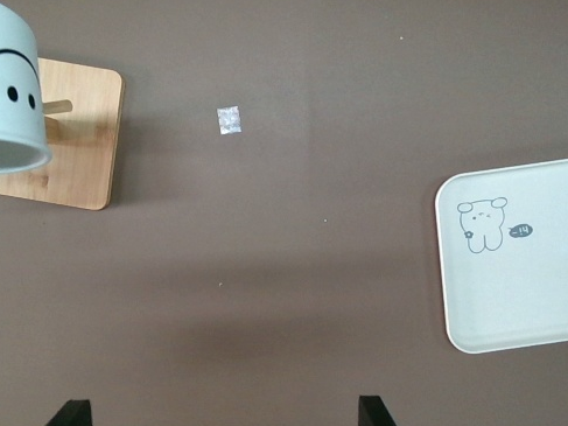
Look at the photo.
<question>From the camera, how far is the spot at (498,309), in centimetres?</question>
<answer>56.1 cm</answer>
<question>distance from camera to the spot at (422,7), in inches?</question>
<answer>20.9 in</answer>
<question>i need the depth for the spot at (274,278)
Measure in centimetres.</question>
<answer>54.2 cm</answer>
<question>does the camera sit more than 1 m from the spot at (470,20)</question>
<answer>no</answer>
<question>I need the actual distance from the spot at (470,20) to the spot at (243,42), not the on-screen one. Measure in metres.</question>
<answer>0.260 m</answer>
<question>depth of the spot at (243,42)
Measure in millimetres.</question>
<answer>522 mm</answer>
